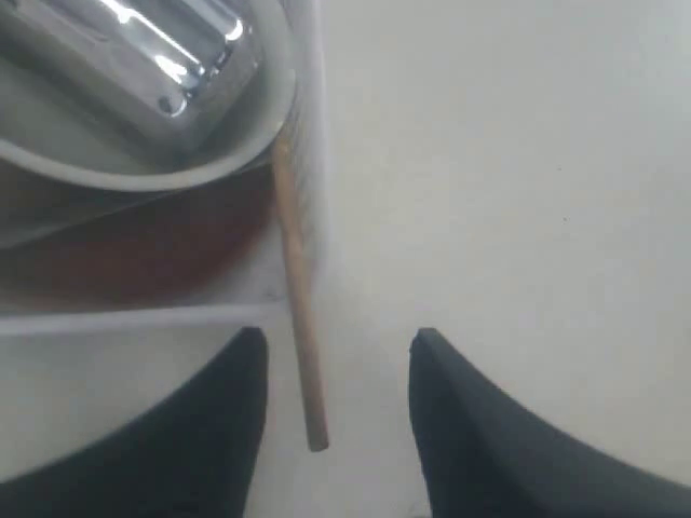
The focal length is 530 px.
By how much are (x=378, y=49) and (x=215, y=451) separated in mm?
237

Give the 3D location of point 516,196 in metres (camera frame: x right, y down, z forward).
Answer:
(0.085, -0.019, 0.263)

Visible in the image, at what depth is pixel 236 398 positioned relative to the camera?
90mm

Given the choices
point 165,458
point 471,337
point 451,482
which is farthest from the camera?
point 471,337

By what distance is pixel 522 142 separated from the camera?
0.890ft

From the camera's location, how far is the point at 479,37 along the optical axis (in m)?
0.28

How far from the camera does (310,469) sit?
21.3 cm

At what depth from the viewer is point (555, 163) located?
0.892ft

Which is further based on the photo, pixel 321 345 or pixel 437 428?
pixel 321 345

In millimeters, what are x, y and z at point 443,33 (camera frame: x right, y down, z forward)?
(52, -106, 281)

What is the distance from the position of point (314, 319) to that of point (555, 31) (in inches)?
8.15

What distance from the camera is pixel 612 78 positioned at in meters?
0.29

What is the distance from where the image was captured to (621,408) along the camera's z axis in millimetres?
243

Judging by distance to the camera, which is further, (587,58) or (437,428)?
(587,58)

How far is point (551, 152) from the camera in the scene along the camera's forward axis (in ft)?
0.90

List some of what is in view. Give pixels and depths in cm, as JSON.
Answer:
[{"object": "chopstick", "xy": [297, 313], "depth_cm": 21.9}]

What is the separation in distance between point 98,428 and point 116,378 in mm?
19

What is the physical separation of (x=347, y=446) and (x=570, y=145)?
0.18m
